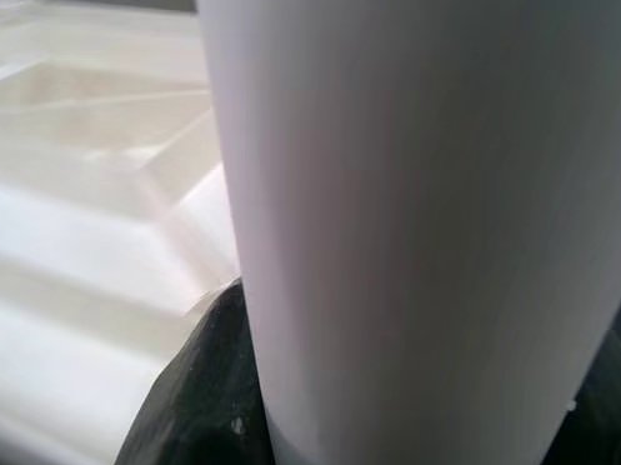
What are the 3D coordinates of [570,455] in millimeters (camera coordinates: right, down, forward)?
(31, 26, 58)

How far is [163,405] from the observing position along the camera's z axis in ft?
0.200

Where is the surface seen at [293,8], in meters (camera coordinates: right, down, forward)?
(-0.002, -0.021, 0.046)

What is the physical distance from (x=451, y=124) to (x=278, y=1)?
0.020 meters

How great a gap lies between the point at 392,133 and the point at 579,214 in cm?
2.2

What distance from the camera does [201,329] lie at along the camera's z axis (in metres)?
0.068

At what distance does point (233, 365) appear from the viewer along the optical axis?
0.207ft

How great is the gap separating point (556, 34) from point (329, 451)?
50 mm

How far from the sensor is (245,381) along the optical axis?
6.2cm

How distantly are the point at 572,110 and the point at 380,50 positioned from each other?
0.019m

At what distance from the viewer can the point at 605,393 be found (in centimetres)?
5.7

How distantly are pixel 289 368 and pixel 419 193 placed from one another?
0.080 ft

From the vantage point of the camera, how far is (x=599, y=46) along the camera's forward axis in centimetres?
4.2

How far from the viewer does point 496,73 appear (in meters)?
0.044

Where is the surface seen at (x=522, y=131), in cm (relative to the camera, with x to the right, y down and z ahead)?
(2.0, -0.9, 4.6)

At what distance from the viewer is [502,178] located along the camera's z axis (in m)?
0.049

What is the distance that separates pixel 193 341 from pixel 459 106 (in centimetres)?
4.4

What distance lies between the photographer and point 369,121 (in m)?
0.049
